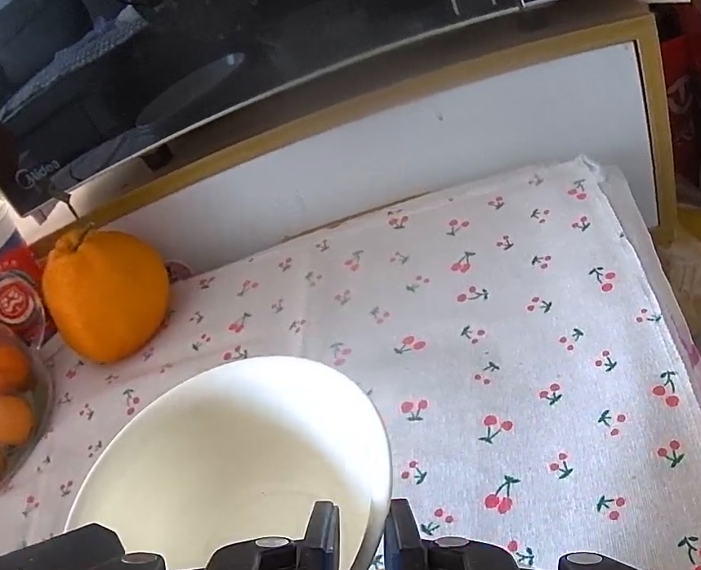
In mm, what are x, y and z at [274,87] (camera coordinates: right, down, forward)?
(-45, -119, 352)

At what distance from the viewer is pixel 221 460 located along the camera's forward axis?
0.179 meters

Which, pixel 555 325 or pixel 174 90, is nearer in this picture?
pixel 555 325

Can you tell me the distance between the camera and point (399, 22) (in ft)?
1.061

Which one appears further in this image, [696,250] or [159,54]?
[696,250]

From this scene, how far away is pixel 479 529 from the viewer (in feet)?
0.758

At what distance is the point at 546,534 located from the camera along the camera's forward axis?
8.56 inches

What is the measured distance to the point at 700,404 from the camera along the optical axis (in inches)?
8.86

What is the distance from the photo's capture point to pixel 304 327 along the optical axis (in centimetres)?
36.7

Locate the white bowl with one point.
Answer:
(231, 450)

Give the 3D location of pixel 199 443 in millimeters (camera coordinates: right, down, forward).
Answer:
(-47, 48, 181)

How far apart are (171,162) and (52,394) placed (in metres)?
0.199

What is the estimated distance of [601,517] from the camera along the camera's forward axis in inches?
8.27

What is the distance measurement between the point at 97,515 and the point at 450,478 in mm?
152

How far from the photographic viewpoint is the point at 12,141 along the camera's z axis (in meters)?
0.362

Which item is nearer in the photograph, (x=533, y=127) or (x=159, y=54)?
(x=159, y=54)

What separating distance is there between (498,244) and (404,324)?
77 mm

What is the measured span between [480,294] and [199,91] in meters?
0.205
